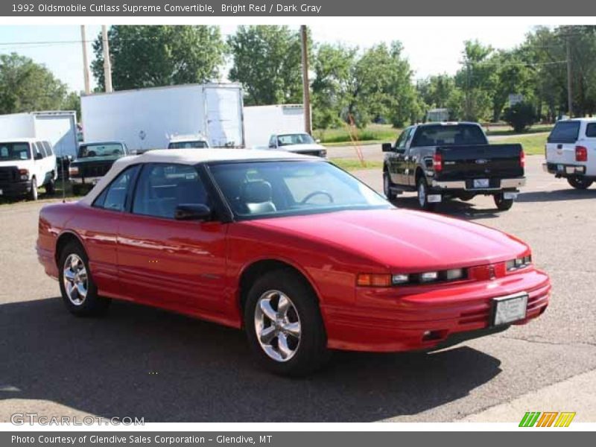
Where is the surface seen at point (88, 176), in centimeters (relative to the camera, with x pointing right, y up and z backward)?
(-623, 140, -2259)

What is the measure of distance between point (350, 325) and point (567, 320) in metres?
2.70

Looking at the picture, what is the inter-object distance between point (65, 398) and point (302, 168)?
2805mm

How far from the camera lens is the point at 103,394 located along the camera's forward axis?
5027 millimetres

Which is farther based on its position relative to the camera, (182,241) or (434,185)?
(434,185)

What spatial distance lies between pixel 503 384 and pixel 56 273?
4604 mm

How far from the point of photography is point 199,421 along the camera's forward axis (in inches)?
178

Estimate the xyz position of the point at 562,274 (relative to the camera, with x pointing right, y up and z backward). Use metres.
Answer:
(3.03, -0.59, -8.73)

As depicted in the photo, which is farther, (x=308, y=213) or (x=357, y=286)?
(x=308, y=213)

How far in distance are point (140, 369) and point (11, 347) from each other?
4.65ft

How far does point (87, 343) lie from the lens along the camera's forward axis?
6.35m

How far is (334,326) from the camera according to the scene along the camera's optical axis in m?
4.96

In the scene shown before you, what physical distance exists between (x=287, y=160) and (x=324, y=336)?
6.63ft

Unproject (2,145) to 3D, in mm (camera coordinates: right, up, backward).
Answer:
(-8750, 2306, -22547)

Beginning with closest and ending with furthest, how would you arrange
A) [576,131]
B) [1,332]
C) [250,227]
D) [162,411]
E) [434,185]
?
[162,411] → [250,227] → [1,332] → [434,185] → [576,131]

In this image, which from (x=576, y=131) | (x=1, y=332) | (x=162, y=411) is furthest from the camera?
(x=576, y=131)

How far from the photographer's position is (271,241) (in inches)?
210

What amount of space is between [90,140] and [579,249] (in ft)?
81.3

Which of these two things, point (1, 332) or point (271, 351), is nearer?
point (271, 351)

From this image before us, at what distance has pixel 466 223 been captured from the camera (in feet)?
19.8

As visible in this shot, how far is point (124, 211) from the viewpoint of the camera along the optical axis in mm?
6785

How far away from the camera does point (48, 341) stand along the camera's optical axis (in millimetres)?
6457

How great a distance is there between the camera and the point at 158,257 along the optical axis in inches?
246
